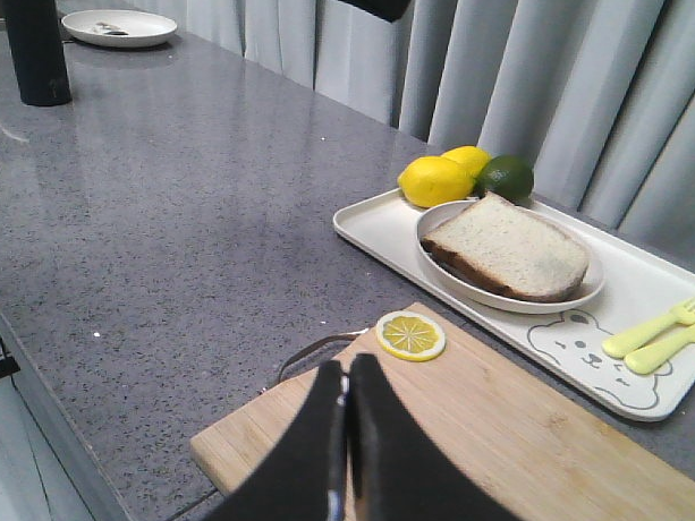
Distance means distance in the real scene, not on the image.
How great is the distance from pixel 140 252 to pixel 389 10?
325 millimetres

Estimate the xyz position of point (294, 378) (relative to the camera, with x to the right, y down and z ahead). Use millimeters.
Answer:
(-39, 87, 412)

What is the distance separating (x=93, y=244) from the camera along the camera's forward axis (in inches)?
21.82

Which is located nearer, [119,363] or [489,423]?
[489,423]

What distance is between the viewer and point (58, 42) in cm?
79.9

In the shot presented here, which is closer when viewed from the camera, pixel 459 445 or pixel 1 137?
pixel 459 445

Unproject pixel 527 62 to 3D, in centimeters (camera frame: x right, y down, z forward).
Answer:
(23.6, -25.9, 73.1)

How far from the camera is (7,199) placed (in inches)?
23.77

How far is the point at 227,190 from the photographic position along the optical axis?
678mm

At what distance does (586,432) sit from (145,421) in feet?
1.012

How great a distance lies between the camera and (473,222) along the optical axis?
1.877 feet

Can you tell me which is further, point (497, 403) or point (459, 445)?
point (497, 403)

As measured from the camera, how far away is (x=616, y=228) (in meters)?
0.724

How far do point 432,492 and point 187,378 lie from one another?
0.383 m

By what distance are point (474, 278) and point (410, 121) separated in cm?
46.3

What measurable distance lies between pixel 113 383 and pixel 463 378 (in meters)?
0.260

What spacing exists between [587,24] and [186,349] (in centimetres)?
59.4

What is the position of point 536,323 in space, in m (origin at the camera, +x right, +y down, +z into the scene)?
(0.177, 0.059, 0.526)

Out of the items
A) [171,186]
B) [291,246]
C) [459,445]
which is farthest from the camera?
[171,186]

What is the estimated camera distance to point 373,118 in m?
0.958

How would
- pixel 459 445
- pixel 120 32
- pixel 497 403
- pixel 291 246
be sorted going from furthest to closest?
pixel 120 32 > pixel 291 246 > pixel 497 403 > pixel 459 445

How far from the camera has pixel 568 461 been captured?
0.381 m

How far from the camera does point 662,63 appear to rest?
0.625 meters
